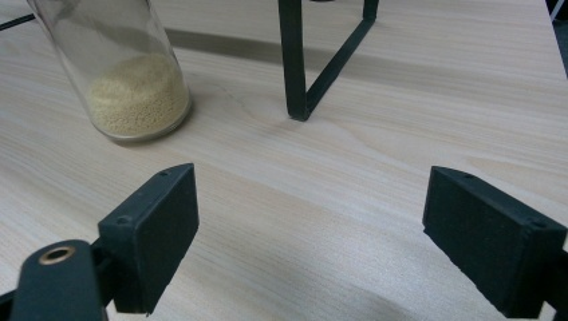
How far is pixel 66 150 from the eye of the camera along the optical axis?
5.78 inches

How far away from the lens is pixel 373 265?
91 mm

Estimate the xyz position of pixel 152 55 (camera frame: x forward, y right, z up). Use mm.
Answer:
(129, -59, 47)

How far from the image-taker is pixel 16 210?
0.395 ft

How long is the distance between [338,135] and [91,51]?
0.110 metres

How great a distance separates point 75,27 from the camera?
0.111 meters

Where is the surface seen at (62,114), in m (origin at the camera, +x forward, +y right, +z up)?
(0.173, -0.132, 0.028)

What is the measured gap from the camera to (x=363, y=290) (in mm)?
86

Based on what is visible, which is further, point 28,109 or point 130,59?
point 28,109

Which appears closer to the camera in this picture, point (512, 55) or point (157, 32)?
point (157, 32)

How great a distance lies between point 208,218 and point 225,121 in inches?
2.42

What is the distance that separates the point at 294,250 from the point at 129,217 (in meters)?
0.064

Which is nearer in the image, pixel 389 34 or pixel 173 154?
pixel 173 154

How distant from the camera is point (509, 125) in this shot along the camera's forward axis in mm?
133

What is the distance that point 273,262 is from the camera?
0.095 metres

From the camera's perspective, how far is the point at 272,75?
18.5 centimetres

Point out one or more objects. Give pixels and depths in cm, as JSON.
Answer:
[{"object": "yellow-grain jar", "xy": [127, 74], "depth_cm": 12.6}]

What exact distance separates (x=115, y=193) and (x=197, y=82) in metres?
0.092
